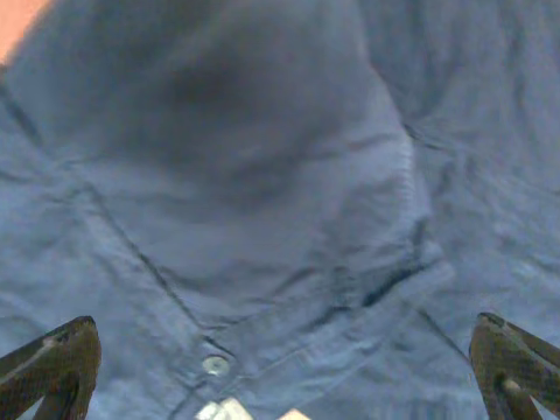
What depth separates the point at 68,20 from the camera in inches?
11.65

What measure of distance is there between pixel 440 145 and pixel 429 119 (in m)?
0.026

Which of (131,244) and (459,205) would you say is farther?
(459,205)

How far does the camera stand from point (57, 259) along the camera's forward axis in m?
0.275

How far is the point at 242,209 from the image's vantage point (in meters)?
0.307

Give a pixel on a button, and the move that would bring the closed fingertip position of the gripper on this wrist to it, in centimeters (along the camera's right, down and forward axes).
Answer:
(216,366), offset (-4.9, 8.6, 19.5)

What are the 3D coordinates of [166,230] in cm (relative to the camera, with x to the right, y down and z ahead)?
(-8.8, 1.6, 29.4)

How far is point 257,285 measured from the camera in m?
0.303

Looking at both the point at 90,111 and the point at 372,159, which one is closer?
the point at 90,111

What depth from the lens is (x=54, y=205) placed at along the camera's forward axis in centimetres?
27.9

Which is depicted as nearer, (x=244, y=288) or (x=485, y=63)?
(x=244, y=288)

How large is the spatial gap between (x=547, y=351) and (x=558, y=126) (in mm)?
397

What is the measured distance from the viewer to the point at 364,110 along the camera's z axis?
0.334m

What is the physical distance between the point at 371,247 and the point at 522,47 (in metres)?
0.257

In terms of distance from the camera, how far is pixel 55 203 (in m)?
0.280

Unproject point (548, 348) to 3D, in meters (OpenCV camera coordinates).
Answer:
(0.055, 0.028, 0.077)

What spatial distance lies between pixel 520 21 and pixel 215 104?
0.312 m

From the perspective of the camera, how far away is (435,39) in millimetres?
348
